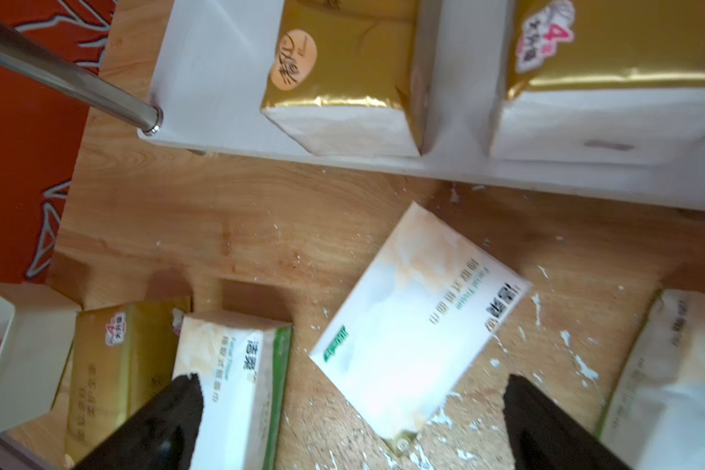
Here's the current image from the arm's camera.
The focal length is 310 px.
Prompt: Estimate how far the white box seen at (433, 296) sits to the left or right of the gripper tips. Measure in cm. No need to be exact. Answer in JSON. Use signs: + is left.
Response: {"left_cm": -5}

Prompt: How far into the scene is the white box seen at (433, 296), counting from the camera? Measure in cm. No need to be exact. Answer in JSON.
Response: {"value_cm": 20}

